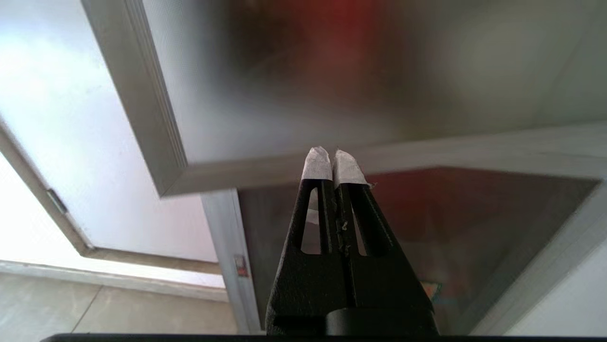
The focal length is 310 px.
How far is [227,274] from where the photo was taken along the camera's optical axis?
71.4 centimetres

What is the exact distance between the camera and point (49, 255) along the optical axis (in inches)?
45.32

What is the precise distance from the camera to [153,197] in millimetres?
908

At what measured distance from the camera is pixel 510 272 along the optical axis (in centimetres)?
56.5

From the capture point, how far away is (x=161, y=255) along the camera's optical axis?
1.10 meters

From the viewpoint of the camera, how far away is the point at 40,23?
613 millimetres

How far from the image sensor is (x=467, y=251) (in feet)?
1.79

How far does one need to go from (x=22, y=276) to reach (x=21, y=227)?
35.1 cm

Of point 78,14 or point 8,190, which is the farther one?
point 8,190

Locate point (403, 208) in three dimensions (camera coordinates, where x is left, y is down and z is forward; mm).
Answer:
(-155, 61, 500)

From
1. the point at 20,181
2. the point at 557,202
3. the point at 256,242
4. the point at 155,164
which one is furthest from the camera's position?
the point at 20,181

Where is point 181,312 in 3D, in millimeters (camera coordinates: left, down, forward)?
(477, 535, 1146)

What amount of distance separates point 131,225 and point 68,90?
18.80 inches

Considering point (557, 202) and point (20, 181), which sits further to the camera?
point (20, 181)

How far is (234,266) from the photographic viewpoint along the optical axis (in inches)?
26.91

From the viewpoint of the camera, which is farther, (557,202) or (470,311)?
(470,311)

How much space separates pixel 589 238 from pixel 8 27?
3.718ft

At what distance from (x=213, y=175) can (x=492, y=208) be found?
422 millimetres

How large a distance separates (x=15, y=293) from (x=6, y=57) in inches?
40.12

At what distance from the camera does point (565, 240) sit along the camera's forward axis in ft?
1.60

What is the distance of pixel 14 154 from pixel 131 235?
40.0cm

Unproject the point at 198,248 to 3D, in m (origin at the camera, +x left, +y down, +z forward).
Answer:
(0.375, 0.266, 1.044)

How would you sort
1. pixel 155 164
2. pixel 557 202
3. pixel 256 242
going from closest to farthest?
1. pixel 155 164
2. pixel 557 202
3. pixel 256 242
